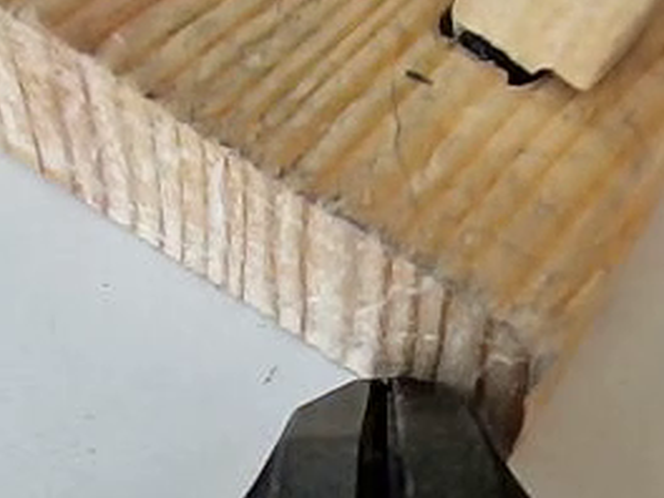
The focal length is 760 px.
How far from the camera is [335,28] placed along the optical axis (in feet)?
0.339

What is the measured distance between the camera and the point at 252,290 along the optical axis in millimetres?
105

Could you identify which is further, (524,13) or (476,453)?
(524,13)

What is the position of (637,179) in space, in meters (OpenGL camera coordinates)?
(0.040, 0.009, -0.101)

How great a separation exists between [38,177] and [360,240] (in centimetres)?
5.6

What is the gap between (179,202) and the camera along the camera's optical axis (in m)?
0.101

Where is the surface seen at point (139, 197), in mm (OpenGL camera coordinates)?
(-26, 7, -106)

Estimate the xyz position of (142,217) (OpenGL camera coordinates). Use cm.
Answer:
(-2.7, 0.4, -10.9)

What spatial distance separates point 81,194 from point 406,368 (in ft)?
0.187

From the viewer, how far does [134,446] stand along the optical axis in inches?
3.88

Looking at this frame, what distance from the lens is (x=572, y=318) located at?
8.8 centimetres

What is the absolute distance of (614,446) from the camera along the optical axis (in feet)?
0.341

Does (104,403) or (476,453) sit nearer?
(476,453)

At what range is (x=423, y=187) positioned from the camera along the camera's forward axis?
0.306 ft

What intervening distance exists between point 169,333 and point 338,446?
4.3 centimetres

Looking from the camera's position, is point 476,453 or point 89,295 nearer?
point 476,453

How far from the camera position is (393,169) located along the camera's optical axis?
0.094m

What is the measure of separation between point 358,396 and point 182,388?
0.118 ft

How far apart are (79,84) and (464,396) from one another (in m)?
0.060

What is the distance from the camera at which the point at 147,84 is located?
95 mm
